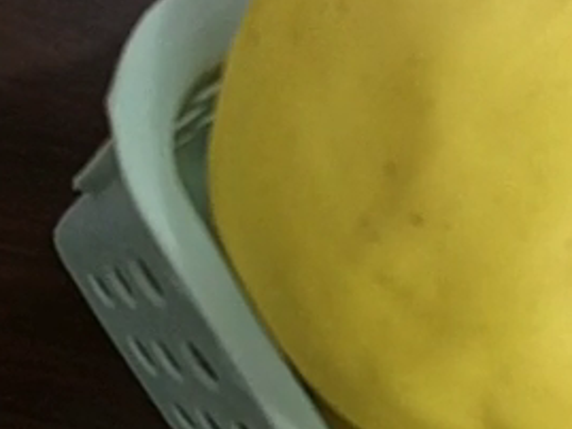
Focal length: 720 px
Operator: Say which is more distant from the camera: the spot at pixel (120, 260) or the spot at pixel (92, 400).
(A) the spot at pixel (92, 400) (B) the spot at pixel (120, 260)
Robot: A
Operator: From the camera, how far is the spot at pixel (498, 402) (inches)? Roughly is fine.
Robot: 2 in
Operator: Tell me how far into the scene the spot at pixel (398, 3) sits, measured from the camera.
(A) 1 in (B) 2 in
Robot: B
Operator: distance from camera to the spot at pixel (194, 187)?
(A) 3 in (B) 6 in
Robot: A
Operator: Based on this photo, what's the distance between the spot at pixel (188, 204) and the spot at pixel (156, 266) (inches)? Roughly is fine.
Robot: 1 in
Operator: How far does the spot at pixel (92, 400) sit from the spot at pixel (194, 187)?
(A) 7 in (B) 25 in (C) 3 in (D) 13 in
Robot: C
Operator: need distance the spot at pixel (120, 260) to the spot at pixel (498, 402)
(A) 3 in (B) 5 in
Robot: A
